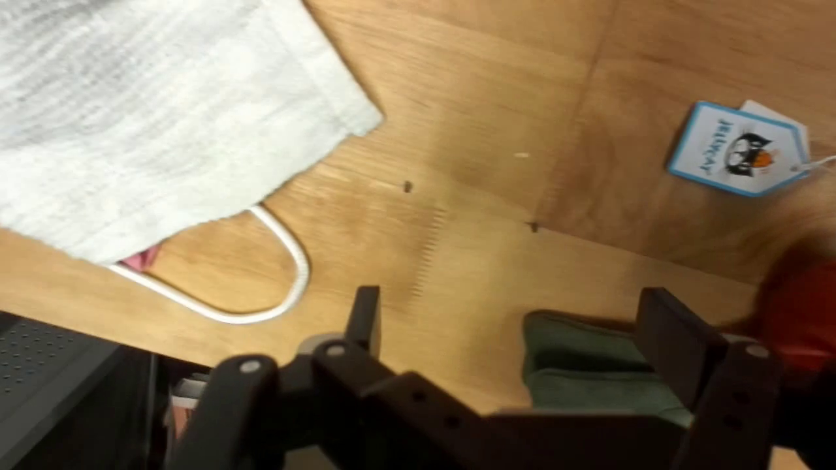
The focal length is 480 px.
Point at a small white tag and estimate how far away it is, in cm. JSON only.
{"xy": [741, 151], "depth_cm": 21.1}
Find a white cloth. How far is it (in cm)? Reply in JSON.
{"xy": [178, 100], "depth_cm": 21.9}
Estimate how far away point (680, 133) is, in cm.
21.6
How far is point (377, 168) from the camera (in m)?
0.235
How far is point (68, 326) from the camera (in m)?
0.298
